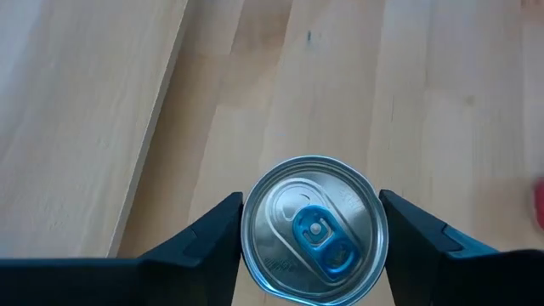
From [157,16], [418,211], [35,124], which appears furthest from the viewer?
[157,16]

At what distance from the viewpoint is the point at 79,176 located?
0.623 feet

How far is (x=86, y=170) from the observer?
191mm

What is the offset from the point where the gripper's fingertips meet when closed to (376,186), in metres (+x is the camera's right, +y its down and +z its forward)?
(0.079, 0.007, 0.128)

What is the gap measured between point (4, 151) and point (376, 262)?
249 millimetres

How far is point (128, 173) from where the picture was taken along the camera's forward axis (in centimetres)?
19.1

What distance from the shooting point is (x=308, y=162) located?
3.89 inches

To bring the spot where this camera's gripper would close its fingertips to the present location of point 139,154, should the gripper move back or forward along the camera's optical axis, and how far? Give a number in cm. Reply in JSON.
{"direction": "forward", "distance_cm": 8.6}

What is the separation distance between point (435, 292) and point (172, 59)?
0.723ft

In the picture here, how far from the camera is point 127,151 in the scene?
19.5 cm

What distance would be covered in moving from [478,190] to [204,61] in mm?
276

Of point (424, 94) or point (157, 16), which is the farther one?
point (424, 94)

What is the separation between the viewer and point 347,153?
245 mm

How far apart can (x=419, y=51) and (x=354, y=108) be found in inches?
3.67

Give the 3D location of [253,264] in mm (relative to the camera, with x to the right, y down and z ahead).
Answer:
(-7, 35, 89)

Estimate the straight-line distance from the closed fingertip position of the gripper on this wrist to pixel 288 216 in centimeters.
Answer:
1.6

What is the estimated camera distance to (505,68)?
0.27 metres

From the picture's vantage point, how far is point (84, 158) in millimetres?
193

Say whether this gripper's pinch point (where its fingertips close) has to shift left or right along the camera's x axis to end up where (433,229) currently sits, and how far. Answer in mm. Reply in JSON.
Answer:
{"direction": "right", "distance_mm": 32}

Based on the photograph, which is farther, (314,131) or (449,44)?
(449,44)

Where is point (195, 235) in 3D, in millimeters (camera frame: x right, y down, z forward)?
(-20, 20, 69)

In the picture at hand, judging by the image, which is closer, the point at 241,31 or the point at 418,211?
the point at 418,211

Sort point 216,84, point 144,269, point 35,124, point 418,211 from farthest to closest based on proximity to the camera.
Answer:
1. point 216,84
2. point 35,124
3. point 418,211
4. point 144,269

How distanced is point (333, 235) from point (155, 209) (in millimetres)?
182

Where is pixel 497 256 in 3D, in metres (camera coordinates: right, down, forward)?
(0.036, 0.016, 0.044)

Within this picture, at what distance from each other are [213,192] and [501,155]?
26.1 cm

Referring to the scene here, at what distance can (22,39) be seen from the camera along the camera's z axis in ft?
0.70
